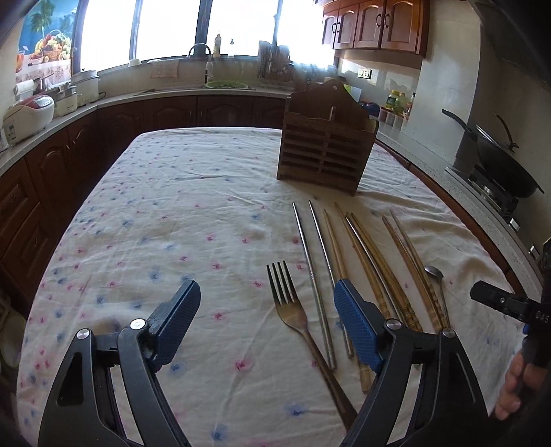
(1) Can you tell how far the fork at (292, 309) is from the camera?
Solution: That's 175 mm.
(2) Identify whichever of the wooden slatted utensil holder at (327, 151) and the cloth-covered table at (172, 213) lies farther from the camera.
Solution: I'd go with the wooden slatted utensil holder.
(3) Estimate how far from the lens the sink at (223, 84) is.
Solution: Somewhere near 1248 mm.
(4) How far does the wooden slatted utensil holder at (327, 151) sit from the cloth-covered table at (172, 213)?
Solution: The distance is about 244 mm.
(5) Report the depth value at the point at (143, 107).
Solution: Close to 1012 mm.
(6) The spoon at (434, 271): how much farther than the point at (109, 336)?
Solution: Estimated 153 mm.
